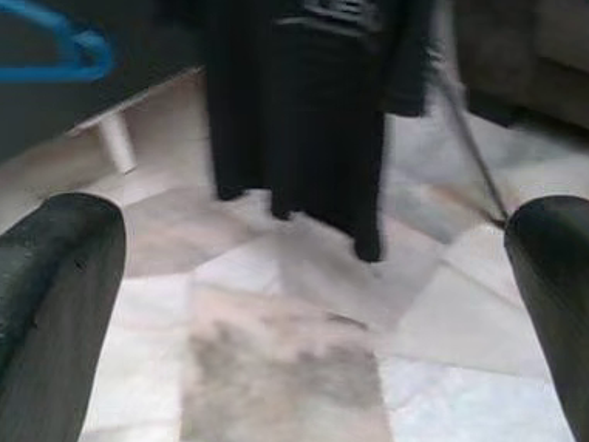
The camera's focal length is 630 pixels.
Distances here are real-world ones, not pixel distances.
Give an estimate of the distance between point <150, 333> and point <248, 181>. A rough figure will do. -> 12 inches
depth from camera for point <180, 348>
A rough figure will do. -> 42 inches
what depth is point <231, 356> at
A rough figure will do. -> 42 inches
Estimate the distance from the camera to point <150, 333>. A rough figure will do. -> 43 inches
what depth is point <339, 23> at
A rough figure will do. -> 33 inches
From the camera, how far is point <248, 181>? A rough figure will do. -> 42 inches
